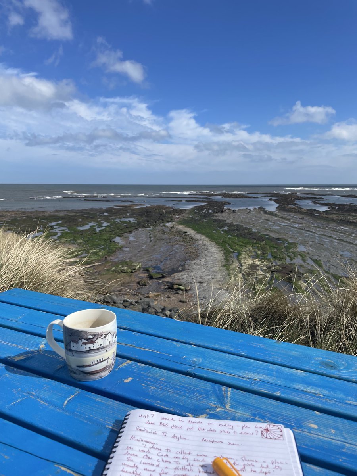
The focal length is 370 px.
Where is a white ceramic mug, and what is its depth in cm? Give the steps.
Pixel: (87, 342)
Endpoints: (83, 309), (91, 379)
Apparent span = sqrt((91 - 83)^2 + (379 - 309)^2) = 70 px
True span: about 10.2 cm
Distance from the camera = focal length * true span / apparent span = 370 * 10.2 / 70 = 53.9 cm
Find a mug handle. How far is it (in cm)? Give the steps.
Pixel: (52, 340)
Endpoints: (52, 321), (61, 356)
Apparent span = sqrt((61 - 52)^2 + (356 - 321)^2) = 36 px
True span: about 5.6 cm
Distance from the camera = focal length * true span / apparent span = 370 * 5.6 / 36 = 57.6 cm
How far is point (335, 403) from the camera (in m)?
0.517
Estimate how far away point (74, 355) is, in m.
0.532
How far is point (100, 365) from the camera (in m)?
0.541
